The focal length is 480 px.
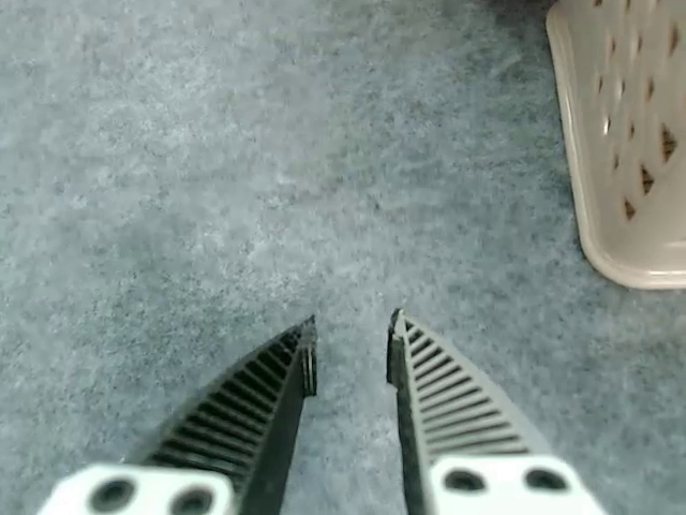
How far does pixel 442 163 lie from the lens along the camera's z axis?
19.4cm

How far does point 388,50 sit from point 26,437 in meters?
0.219

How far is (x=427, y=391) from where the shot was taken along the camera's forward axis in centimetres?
9.7

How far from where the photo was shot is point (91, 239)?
0.213m

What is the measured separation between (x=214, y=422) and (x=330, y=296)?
91 mm

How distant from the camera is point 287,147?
0.701 feet

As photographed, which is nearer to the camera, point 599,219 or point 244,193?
point 599,219

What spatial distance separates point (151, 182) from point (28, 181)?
68 millimetres

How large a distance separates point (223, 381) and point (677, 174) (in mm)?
113

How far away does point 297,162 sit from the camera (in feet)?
0.686

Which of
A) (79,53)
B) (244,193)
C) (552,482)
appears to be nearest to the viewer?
(552,482)

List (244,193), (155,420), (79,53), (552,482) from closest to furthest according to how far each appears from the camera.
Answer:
(552,482) → (155,420) → (244,193) → (79,53)

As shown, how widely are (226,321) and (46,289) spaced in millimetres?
86

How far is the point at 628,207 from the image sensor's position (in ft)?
0.465

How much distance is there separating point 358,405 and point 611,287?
0.092 metres

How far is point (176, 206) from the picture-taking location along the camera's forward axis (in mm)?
212

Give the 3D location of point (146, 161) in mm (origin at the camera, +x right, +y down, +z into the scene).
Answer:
(-91, -44, 227)

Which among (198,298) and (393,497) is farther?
(198,298)

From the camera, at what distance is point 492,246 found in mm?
175

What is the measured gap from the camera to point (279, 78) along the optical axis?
23.3cm

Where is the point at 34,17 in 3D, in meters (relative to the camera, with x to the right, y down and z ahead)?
(-0.188, -0.147, 0.297)

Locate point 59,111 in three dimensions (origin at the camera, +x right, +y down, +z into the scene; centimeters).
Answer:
(-14.7, -7.6, 25.5)

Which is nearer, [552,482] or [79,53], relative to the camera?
[552,482]
